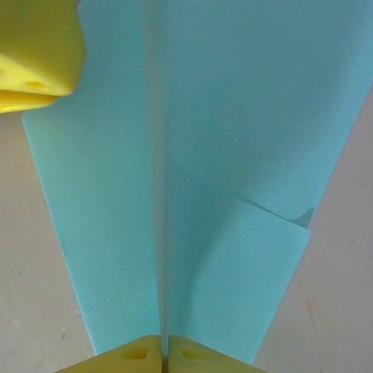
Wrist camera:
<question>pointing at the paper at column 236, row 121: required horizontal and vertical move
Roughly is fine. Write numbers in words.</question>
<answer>Two centimetres right, five centimetres up.</answer>
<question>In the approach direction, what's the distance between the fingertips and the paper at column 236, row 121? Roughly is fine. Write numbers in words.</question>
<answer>Five centimetres.</answer>
